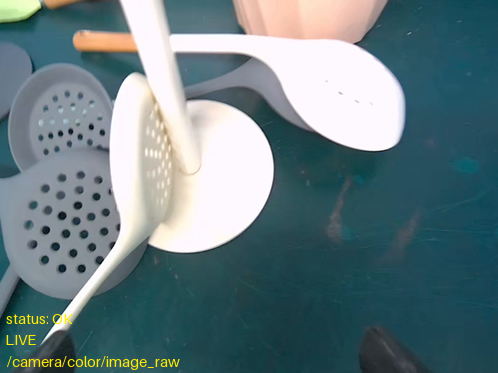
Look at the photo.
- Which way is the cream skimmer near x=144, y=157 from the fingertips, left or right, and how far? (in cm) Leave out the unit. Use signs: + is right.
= -4.5
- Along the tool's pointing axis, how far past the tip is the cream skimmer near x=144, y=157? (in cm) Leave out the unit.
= 11.6
